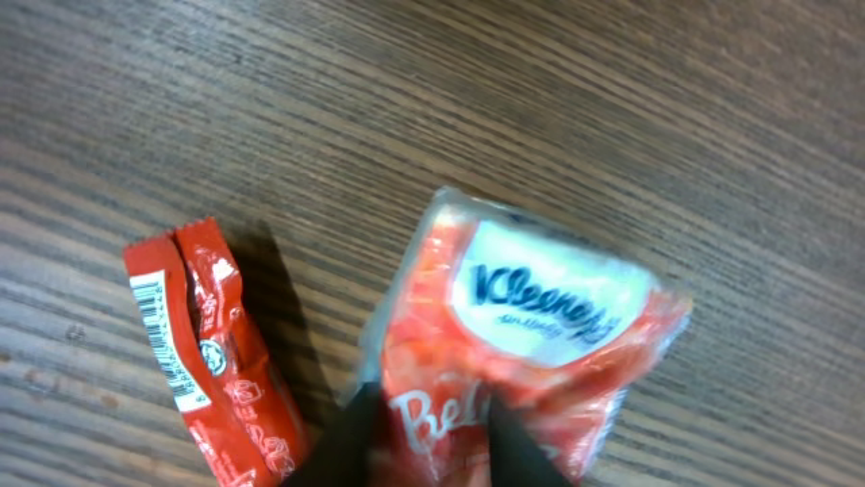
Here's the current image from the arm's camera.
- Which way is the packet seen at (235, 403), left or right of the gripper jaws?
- left
